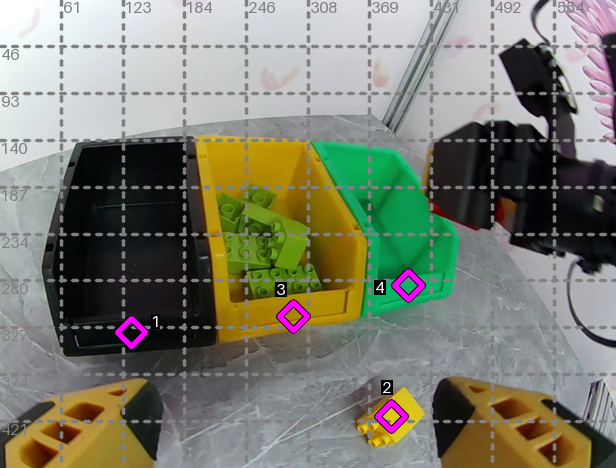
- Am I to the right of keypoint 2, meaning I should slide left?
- No.
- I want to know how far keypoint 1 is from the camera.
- Somewhere near 192 mm.
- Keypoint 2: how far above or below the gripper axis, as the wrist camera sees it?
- Offset is 130 mm down.
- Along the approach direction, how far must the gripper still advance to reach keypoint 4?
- About 176 mm along the axis.
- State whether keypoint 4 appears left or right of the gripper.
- My answer: right.
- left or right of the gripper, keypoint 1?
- Left for keypoint 1.
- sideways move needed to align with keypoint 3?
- It comes to 6 mm to the left.
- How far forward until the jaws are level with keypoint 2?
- Around 67 mm forward.
